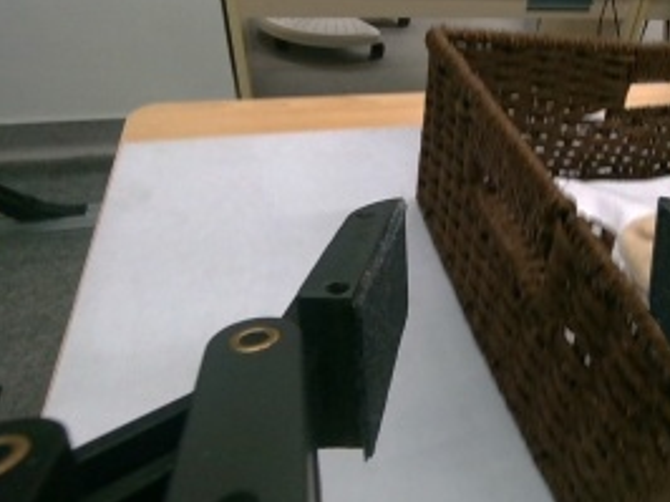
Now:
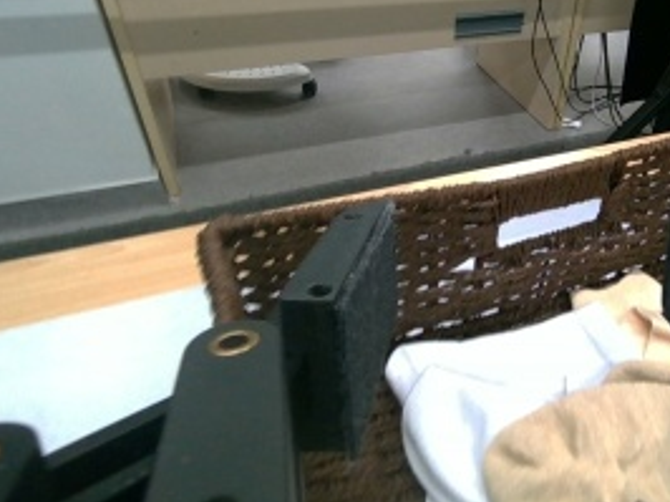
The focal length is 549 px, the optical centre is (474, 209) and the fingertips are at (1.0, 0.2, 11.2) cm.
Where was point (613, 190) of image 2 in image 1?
out of view
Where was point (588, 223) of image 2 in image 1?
out of view
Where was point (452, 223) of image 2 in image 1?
[597, 71]
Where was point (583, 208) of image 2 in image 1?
out of view
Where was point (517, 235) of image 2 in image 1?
[641, 99]
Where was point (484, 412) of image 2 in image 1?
[621, 211]
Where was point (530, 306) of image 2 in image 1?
[638, 169]
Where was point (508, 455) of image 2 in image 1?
[642, 234]
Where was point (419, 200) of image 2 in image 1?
[578, 43]
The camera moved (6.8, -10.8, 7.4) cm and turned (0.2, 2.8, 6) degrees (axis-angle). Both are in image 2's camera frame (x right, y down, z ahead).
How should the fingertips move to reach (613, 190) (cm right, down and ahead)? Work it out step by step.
In image 1: out of view, so can't triangulate
Depth ≈ 34.9 cm
Right of the camera = (x - centre x) · depth / focal length = (613 - 474) · 34.9 / 549 = 8.8 cm
Down from the camera = (y - centre y) · depth / focal length = (190 - 209) · 34.9 / 549 = -1.2 cm
From the fingertips = (right, down, depth) - fingertips = (8.8, -1.2, 34.9) - (1.0, 0.2, 11.2) = (7.8, -1.4, 23.7) cm
Between the fingers? no
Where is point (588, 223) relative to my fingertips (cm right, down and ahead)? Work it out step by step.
In image 1: out of view, so can't triangulate
Depth ≈ 35.2 cm
Right of the camera = (x - centre x) · depth / focal length = (588 - 474) · 35.2 / 549 = 7.3 cm
Down from the camera = (y - centre y) · depth / focal length = (223 - 209) · 35.2 / 549 = 0.9 cm
From the fingertips = (right, down, depth) - fingertips = (7.3, 0.9, 35.2) - (1.0, 0.2, 11.2) = (6.3, 0.7, 24.0) cm
Between the fingers? no
